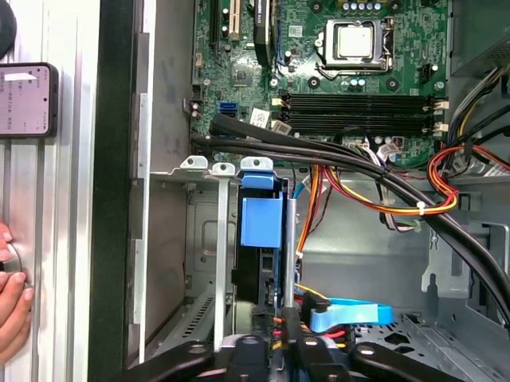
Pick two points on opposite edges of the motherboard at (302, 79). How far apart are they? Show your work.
Real size ≈ 24.3 cm
Edge pixels: (193, 76), (446, 84)
Apparent size = √((446 - 193)² + (84 - 76)²) = 253 px
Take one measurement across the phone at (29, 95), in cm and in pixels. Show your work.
Real size ≈ 7.8 cm
Edge pixels: (29, 63), (29, 137)
Apparent size = 137 - 63 = 74 px
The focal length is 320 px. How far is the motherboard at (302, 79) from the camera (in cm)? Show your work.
Distance from the camera = focal length · real size / apparent size = 320 · 24.3 / 253 = 30.7 cm
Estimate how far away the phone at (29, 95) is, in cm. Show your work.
Distance from the camera = focal length · real size / apparent size = 320 · 7.8 / 74 = 33.7 cm
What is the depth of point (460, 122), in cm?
28.6
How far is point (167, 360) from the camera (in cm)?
9.6
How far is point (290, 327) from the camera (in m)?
0.125
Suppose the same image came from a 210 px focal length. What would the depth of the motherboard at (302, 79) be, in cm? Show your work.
Distance from the camera = focal length · real size / apparent size = 210 · 24.3 / 253 = 20.2 cm
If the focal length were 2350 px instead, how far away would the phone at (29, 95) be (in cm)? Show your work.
Distance from the camera = focal length · real size / apparent size = 2350 · 7.8 / 74 = 247.7 cm
